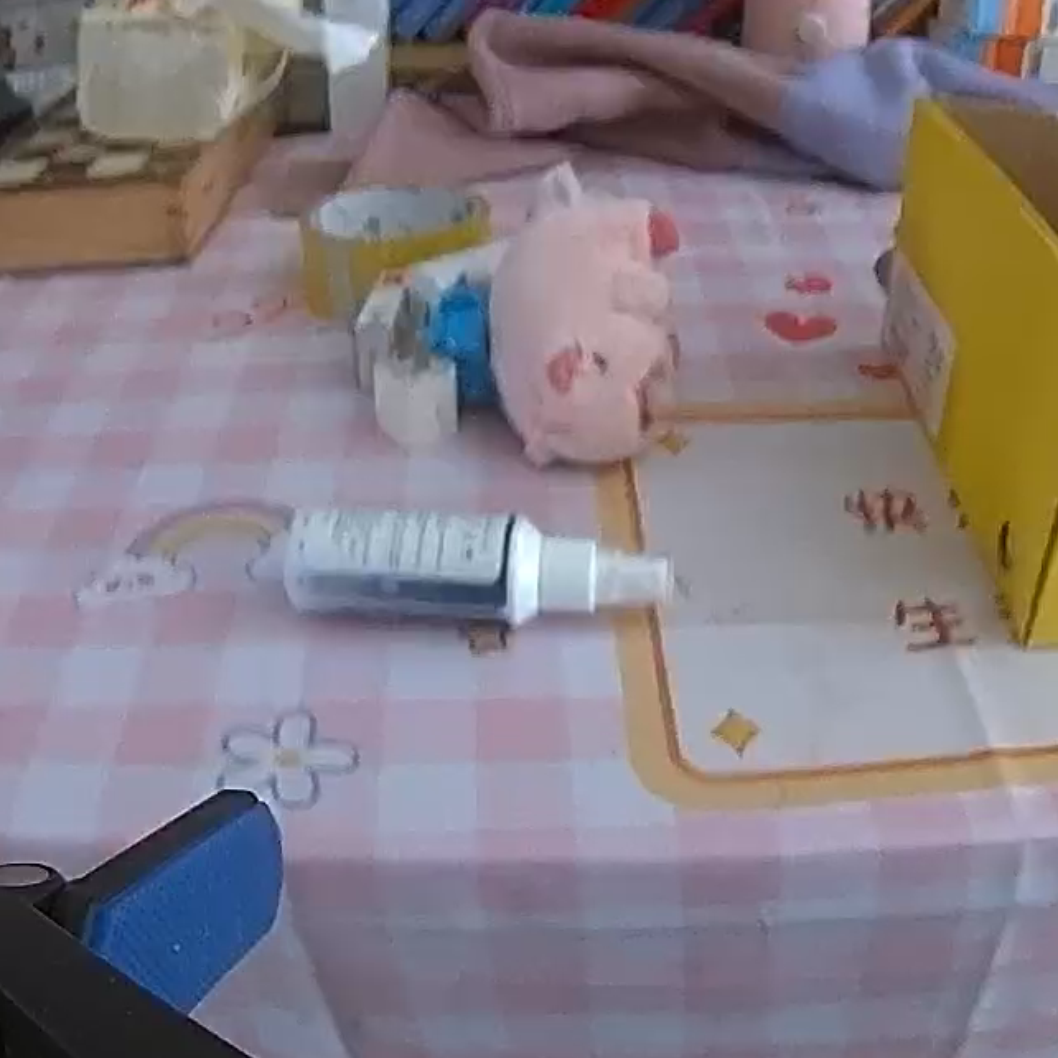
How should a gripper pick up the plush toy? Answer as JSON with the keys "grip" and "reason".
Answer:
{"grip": "gentle, around the body", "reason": "it is soft and squeezes easily"}
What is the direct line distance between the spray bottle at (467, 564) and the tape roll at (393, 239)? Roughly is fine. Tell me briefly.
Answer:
roughly 22 centimetres
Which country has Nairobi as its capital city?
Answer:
Nairobi is the capital city of Kenya.
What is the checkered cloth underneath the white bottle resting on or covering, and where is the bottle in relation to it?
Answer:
The white bottle is lying on the checkered cloth, which covers a table.
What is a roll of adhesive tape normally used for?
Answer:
Sticking or sealing things
